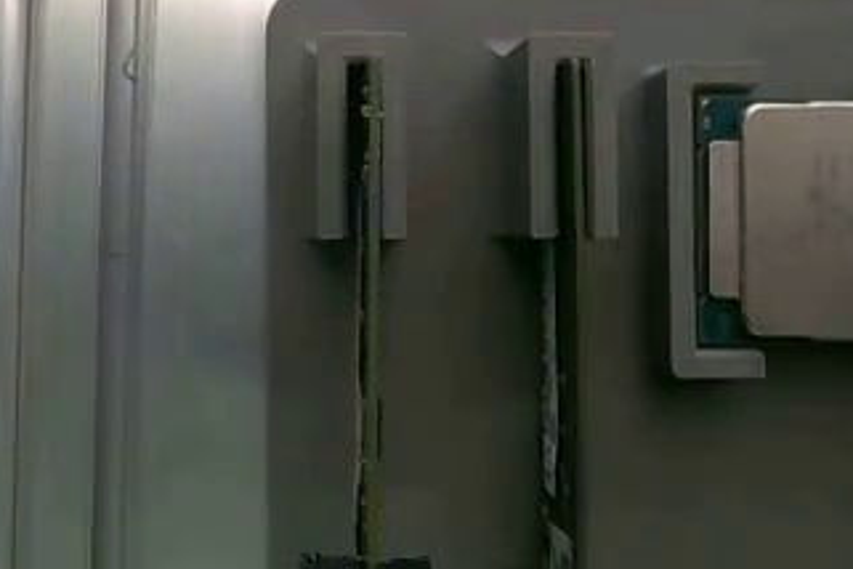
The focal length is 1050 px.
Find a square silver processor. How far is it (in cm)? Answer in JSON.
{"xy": [843, 179], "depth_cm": 18.9}
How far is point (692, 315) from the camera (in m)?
0.190
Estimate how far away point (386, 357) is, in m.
0.197
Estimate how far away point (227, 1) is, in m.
0.206
